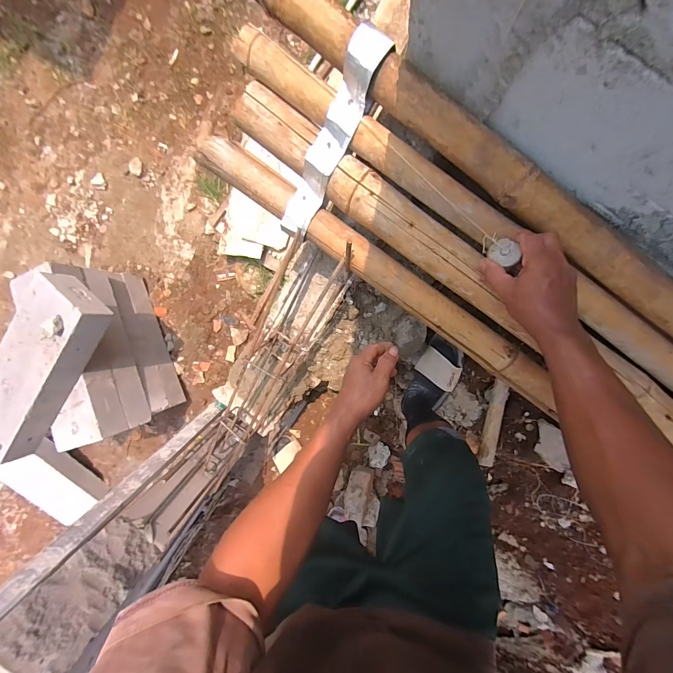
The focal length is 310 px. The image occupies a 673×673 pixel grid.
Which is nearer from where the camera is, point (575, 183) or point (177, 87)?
point (575, 183)

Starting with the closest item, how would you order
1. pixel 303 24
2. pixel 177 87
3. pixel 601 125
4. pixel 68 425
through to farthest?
pixel 601 125 < pixel 303 24 < pixel 68 425 < pixel 177 87

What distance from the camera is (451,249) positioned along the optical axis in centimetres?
42.7

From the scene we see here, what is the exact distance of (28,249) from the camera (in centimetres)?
144.0

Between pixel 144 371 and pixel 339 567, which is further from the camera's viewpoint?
pixel 144 371

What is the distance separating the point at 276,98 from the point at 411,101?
18.7cm

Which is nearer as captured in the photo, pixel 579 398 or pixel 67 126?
pixel 579 398

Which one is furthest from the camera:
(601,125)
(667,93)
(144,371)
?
(144,371)

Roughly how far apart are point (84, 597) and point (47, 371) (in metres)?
0.699

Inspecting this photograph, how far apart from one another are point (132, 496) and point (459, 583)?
55.5 cm

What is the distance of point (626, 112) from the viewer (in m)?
0.273

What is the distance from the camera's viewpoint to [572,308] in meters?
0.349

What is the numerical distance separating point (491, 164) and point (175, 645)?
533mm

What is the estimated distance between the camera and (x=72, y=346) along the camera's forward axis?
875 millimetres

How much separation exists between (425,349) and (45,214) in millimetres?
1792

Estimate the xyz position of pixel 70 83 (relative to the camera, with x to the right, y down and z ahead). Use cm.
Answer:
(-123.0, -117.1, 143.5)

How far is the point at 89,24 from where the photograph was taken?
1.425m

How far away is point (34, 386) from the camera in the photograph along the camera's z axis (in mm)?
877

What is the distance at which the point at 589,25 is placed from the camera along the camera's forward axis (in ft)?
0.770

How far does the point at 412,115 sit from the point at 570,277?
267 mm

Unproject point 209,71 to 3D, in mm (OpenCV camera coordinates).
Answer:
(-557, -1158, 1357)

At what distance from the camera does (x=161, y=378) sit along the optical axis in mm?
1247

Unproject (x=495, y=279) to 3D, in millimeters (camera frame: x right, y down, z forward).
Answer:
(196, -70, 382)
